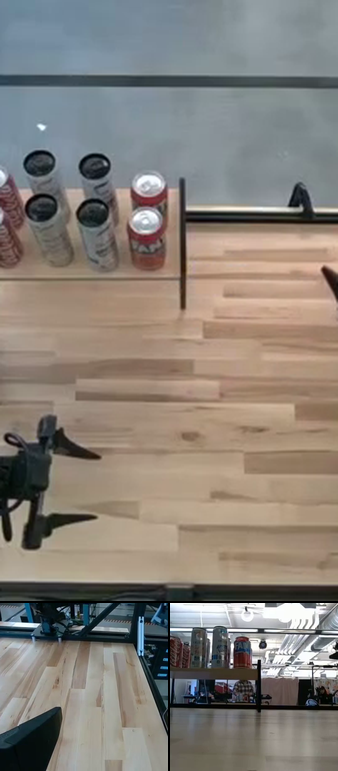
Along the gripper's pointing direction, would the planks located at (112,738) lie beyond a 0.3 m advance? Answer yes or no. No
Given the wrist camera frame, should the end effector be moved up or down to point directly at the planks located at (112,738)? down
